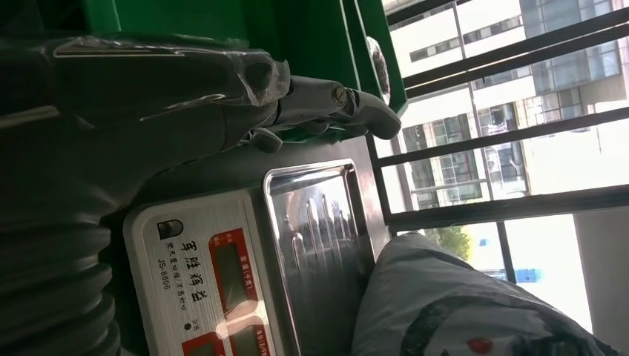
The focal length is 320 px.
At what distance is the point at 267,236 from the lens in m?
0.250

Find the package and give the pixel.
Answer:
(460,312)

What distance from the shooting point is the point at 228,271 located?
235 mm

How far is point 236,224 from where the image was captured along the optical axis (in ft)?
0.786

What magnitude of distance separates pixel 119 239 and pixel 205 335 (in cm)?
8.9

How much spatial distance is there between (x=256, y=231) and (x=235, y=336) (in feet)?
0.255

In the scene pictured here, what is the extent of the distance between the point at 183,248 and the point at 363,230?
26.8 cm

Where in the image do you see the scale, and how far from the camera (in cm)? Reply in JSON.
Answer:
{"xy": [223, 275], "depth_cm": 23.3}

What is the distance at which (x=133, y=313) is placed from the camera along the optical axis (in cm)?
21.5

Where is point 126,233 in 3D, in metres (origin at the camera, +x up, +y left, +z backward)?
(-0.039, 0.124, -0.210)

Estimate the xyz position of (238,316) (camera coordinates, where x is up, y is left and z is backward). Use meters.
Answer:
(-0.105, 0.057, -0.237)

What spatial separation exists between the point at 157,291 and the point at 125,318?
0.029 meters

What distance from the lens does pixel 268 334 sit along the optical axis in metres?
0.248

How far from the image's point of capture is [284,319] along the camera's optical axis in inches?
10.05

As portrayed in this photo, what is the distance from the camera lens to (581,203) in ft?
7.979

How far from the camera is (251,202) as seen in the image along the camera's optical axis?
246mm
